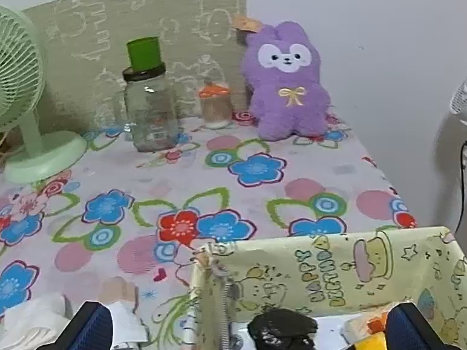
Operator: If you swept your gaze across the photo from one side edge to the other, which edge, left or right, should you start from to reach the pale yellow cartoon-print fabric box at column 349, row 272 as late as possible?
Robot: Left.
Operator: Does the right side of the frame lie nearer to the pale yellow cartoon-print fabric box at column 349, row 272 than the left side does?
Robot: Yes.
